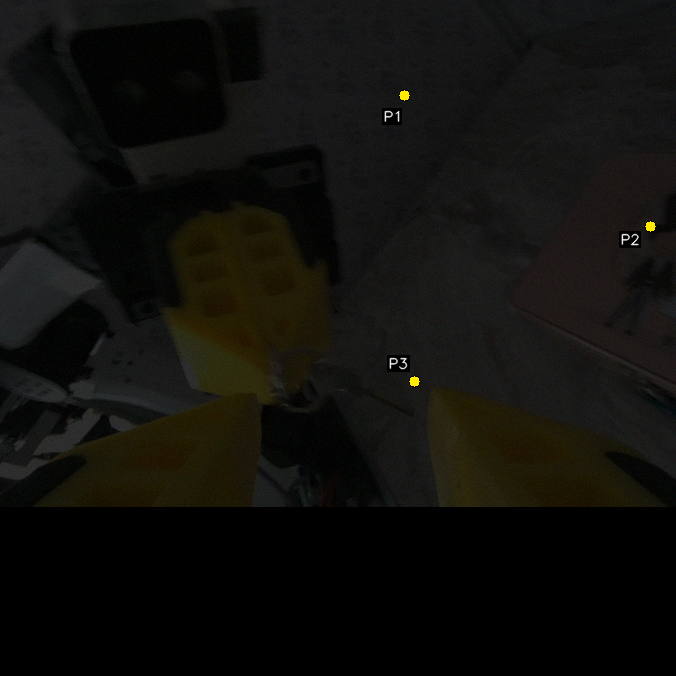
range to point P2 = 0.319 meters
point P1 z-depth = 0.780 meters
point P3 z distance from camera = 0.538 meters
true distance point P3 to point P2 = 0.324 meters
